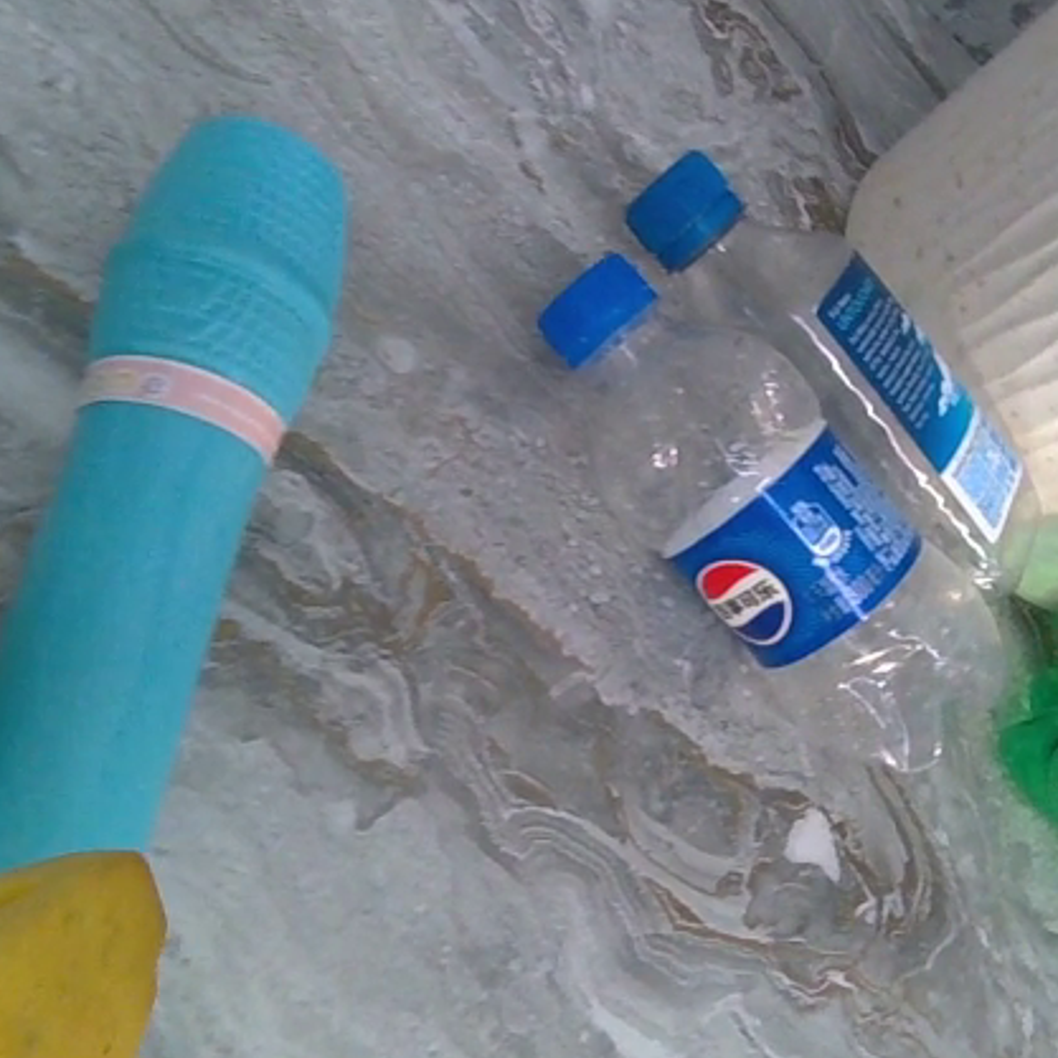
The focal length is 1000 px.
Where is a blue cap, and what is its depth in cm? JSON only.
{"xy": [686, 211], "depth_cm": 27.8}
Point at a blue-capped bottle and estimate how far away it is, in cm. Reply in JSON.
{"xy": [719, 463], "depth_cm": 24.5}
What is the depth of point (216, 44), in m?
0.25
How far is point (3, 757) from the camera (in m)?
0.16
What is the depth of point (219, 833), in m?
0.20
